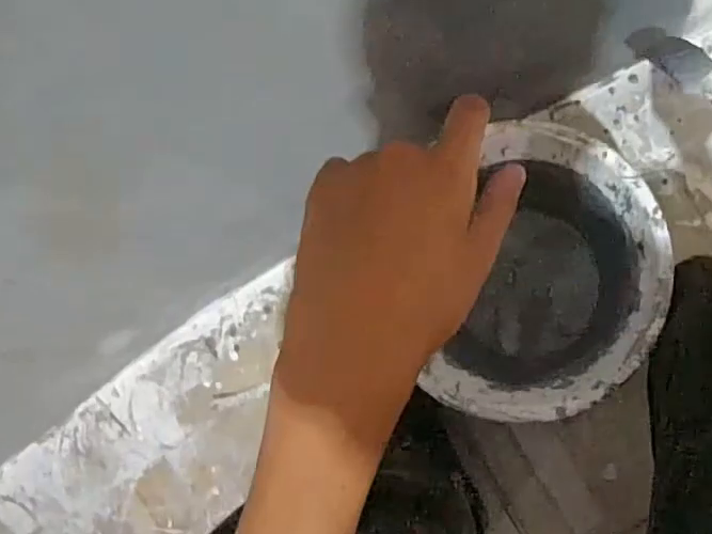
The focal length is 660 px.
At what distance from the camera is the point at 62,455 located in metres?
0.924

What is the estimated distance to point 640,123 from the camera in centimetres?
75.7

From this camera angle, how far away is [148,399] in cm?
90.3

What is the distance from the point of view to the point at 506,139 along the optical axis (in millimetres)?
622

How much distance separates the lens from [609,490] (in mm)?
724

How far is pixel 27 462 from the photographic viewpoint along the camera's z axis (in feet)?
3.038

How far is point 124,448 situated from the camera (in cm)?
90.0

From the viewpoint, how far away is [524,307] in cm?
77.5
